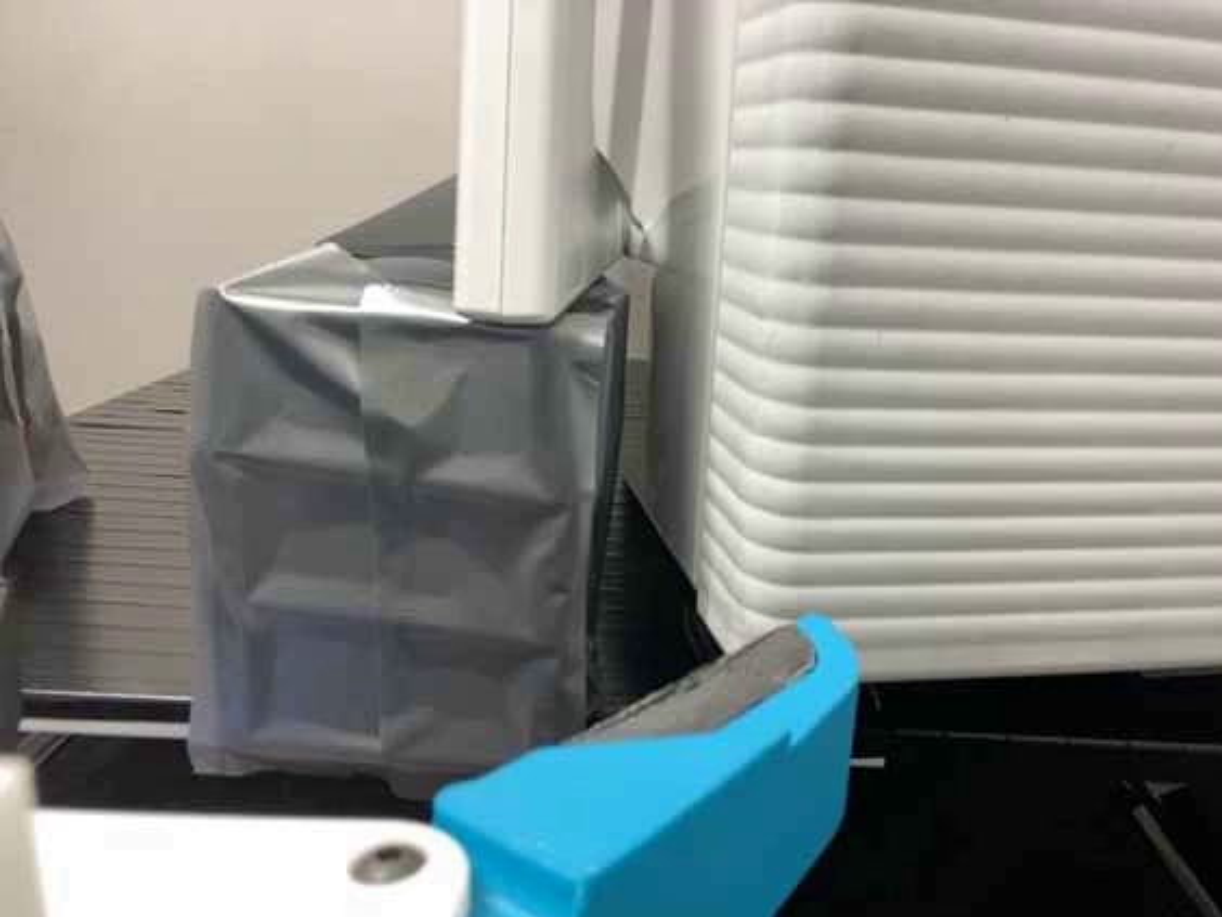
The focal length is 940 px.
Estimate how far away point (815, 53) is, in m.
0.163
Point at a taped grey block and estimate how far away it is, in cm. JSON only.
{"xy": [401, 543], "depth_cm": 21.0}
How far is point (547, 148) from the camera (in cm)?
18.2
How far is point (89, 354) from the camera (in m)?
0.876
